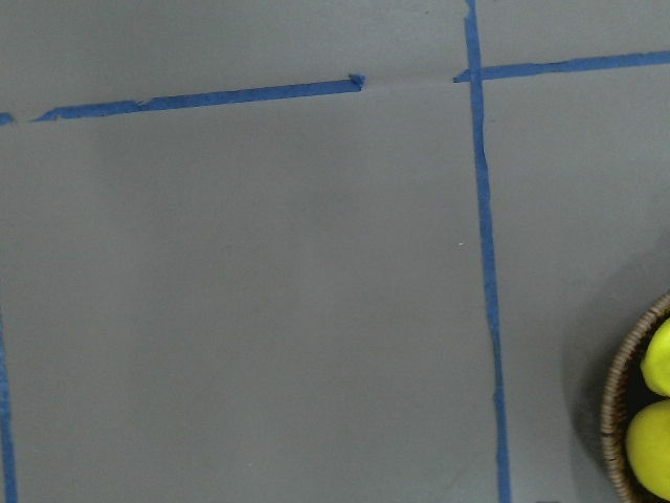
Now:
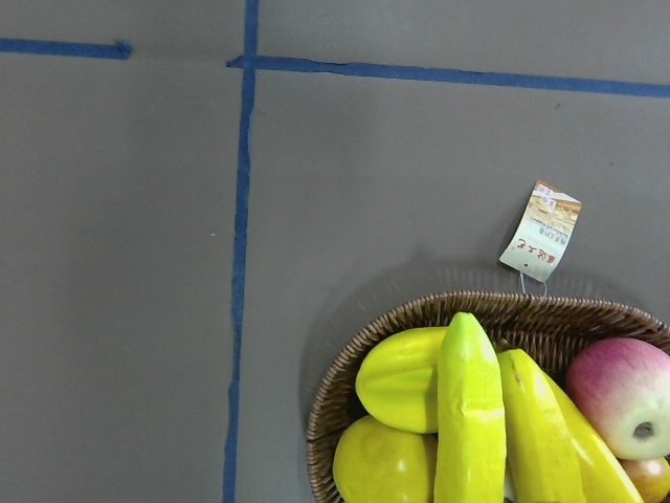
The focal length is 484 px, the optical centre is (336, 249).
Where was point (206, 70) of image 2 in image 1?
[436, 89]
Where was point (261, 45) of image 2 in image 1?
[484, 57]
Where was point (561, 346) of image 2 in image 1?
out of view
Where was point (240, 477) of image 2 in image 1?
[515, 485]
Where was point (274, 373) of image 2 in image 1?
[537, 374]
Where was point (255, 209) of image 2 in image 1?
[498, 213]
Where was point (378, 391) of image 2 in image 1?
out of view
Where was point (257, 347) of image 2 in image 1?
[516, 350]
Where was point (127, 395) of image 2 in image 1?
[394, 413]
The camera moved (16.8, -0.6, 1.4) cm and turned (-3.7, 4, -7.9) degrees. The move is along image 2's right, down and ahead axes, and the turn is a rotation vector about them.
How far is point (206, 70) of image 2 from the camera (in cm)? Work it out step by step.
In image 1: (436, 89)
Lens distortion: small
With the camera's turn undone = (436, 89) rotated by (3.7, -4, 7.9) degrees = (426, 69)
Shift in x = 426 − 206 = 220 px
Pixels from centre = 426 − 336 = 90 px
Depth = (focal length × move right − pixels from centre × move ahead) ÷ shift = (484 × 16.8 − 90 × 1.4) ÷ 220 = (8131.2 − 126) ÷ 220 = 8005.2 ÷ 220 = 36.4 cm
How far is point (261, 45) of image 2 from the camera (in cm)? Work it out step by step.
In image 1: (484, 57)
Lens distortion: small
With the camera's turn undone = (484, 57) rotated by (3.7, -4, 7.9) degrees = (478, 45)
Shift in x = 478 − 261 = 217 px
Pixels from centre = 478 − 336 = 142 px
Depth = (focal length × move right − pixels from centre × move ahead) ÷ shift = (484 × 16.8 − 142 × 1.4) ÷ 217 = (8131.2 − 198.8) ÷ 217 = 7932.4 ÷ 217 = 36.6 cm
